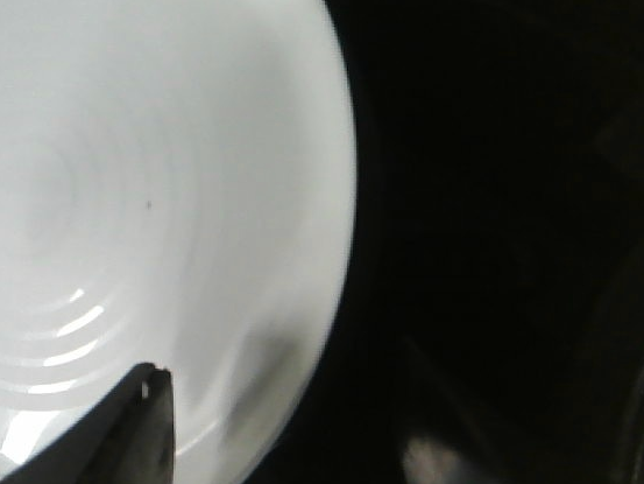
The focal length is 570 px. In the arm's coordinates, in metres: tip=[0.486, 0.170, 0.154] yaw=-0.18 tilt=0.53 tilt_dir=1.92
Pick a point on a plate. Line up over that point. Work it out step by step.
Plate: pixel (128, 146)
Going straight down, the gripper lands at: (289, 398)
Error right in the picture ≈ -0.043 m
Error up in the picture ≈ 0.059 m
Picture right, in the arm's axes = (cos(yaw), sin(yaw)) = (cos(-0.18), sin(-0.18)) = (0.984, -0.179)
Picture up, in the arm's axes = (-sin(yaw), cos(yaw)) = (0.179, 0.984)
Move = error right * picture right + error up * picture up = -0.043 * (0.984, -0.179) + 0.059 * (0.179, 0.984) = (-0.032, 0.066) m
Goal = tip + move = (0.486, 0.170) + (-0.032, 0.066) = (0.454, 0.236) m
Distance to move = sqrt((-0.032)^2 + 0.066^2) = 0.073 m
Lined up before moving (within 0.02 m)? 0.073 >= 0.02, so no
